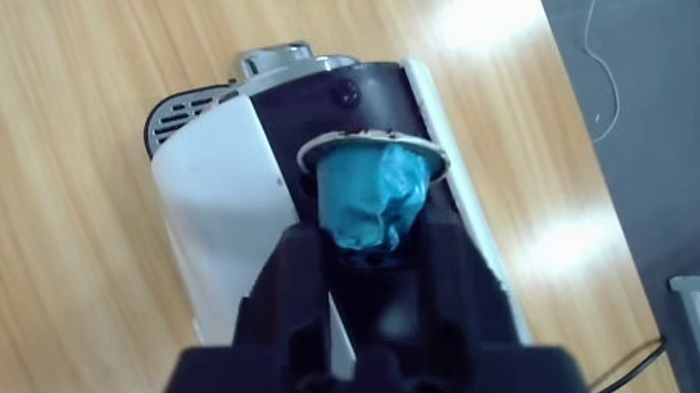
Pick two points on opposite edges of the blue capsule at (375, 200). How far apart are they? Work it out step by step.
Real size ≈ 2.7 cm
Edges: (373, 131), (378, 253)
Apparent size = √((378 − 373)² + (253 − 131)²) = 122 px
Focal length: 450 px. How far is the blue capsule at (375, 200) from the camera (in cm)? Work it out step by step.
Depth = focal length × real size ÷ apparent size = 450 × 2.7 ÷ 122 = 10.0 cm
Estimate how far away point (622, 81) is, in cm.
164.8
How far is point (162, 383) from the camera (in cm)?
29.2
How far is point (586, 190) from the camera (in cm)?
46.9
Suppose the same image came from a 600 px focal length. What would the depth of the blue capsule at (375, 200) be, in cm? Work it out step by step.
Depth = focal length × real size ÷ apparent size = 600 × 2.7 ÷ 122 = 13.3 cm
